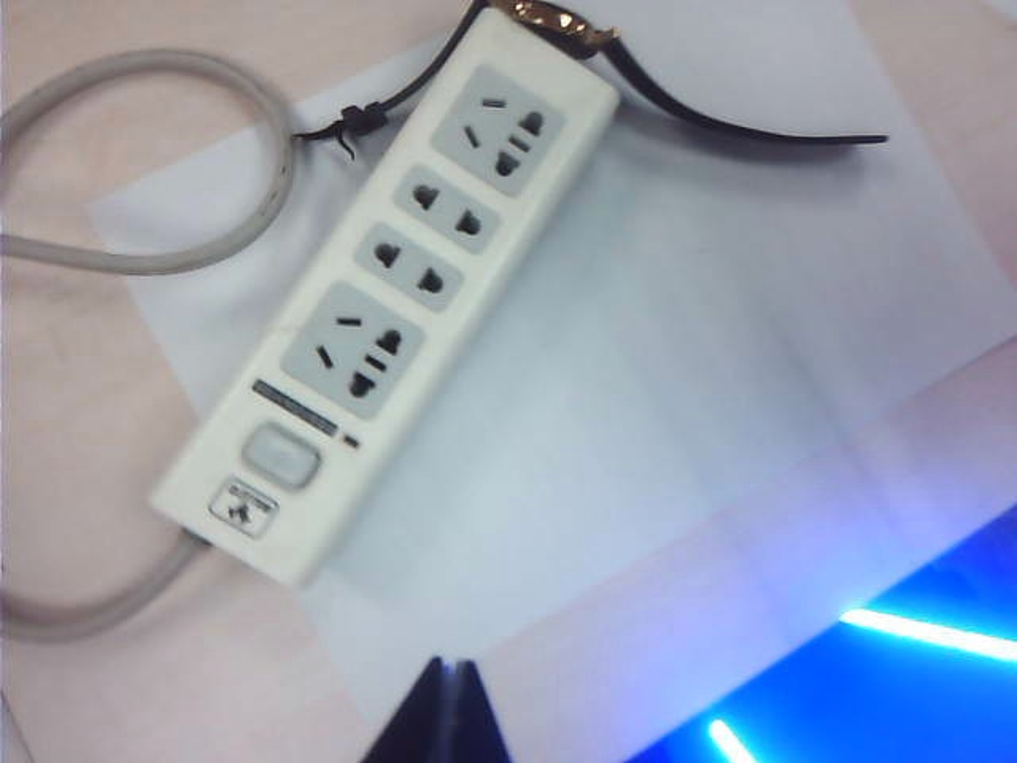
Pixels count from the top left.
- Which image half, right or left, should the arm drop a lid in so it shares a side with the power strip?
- Left.
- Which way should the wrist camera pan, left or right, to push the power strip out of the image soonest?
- Right.
